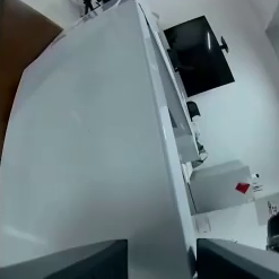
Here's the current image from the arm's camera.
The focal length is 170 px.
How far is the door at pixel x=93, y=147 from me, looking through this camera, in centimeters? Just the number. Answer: 11.7
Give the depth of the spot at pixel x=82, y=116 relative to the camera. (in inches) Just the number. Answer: 5.0
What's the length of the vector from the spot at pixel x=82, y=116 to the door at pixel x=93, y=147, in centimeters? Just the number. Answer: 2.7
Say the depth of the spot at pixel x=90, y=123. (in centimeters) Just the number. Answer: 12.3
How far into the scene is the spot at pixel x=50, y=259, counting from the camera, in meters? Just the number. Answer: 0.058
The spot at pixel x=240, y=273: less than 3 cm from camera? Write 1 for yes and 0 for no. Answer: 0
